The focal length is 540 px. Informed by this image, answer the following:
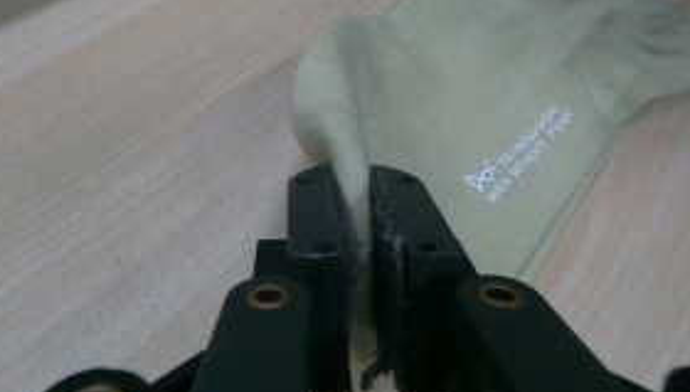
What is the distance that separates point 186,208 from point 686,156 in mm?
158

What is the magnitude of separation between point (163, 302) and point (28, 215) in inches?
1.59

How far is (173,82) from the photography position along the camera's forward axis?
0.496 feet

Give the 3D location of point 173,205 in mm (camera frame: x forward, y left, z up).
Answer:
(135, 44, -3)

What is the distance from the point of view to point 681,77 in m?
0.189

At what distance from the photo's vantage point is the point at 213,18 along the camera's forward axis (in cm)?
16.4

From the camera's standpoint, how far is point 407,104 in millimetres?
163

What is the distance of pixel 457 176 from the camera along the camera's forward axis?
0.493 feet

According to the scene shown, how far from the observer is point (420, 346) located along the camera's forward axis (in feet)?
0.260

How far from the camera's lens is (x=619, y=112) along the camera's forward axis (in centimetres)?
17.9

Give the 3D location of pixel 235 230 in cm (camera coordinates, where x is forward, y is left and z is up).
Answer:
(13.6, 2.8, -0.9)

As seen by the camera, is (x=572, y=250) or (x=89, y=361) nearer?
(x=89, y=361)

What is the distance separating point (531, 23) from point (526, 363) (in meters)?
0.158

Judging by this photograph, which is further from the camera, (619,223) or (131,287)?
(619,223)

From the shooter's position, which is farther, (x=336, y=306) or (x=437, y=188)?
(x=437, y=188)

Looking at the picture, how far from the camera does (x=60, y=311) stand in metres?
0.118

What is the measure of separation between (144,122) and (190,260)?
0.140ft
